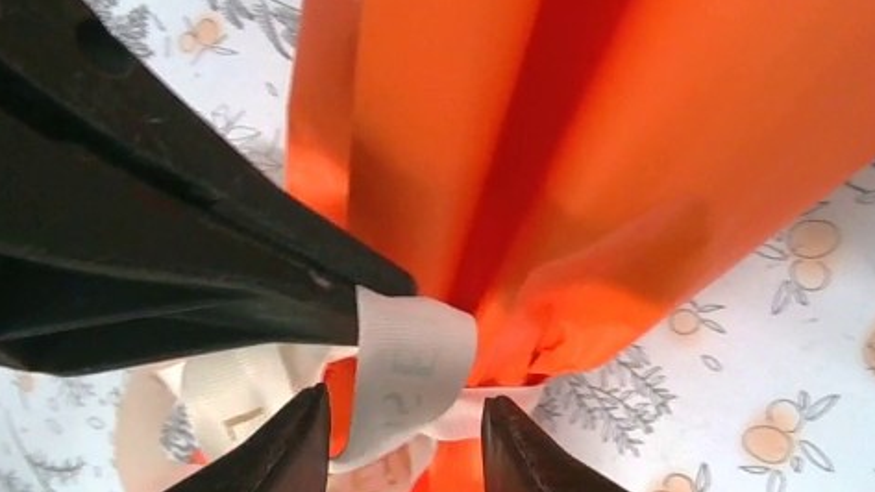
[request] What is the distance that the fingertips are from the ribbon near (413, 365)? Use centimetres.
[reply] The gap is 1.1 cm.
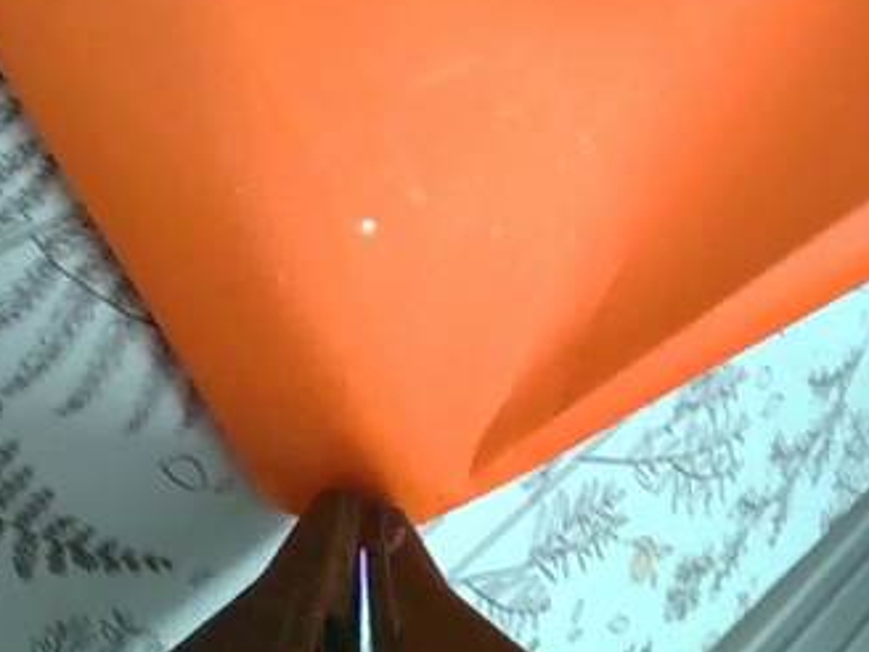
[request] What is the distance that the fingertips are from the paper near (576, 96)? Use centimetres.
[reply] The gap is 7.5 cm.
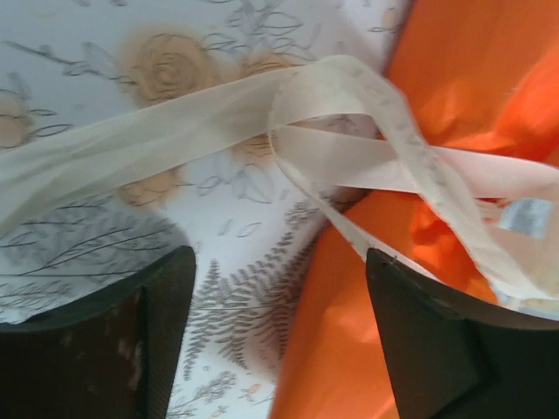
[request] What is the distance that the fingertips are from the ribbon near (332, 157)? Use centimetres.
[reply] The gap is 5.4 cm.
